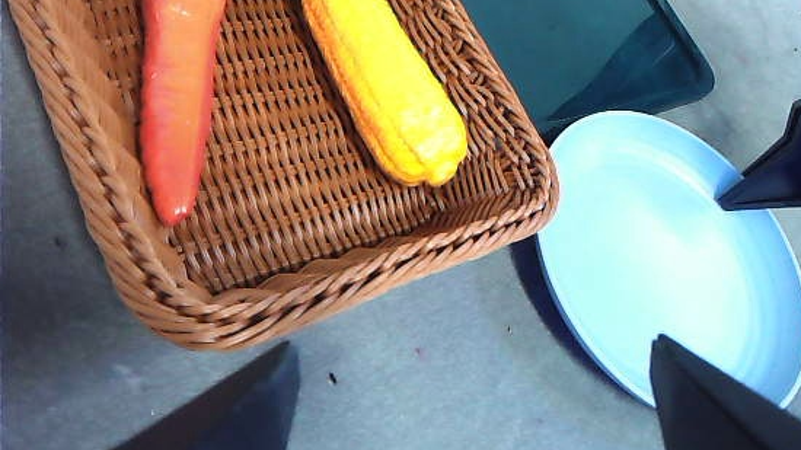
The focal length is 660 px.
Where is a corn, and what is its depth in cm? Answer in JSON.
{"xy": [382, 75], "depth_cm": 31.4}
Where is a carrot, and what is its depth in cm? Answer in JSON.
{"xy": [178, 58], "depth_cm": 28.4}
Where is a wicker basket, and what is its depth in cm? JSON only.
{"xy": [335, 241], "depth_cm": 31.0}
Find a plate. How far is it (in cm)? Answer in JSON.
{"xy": [654, 241], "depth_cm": 42.3}
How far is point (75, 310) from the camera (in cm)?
26.1
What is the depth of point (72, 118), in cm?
23.2
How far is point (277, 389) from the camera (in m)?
0.110
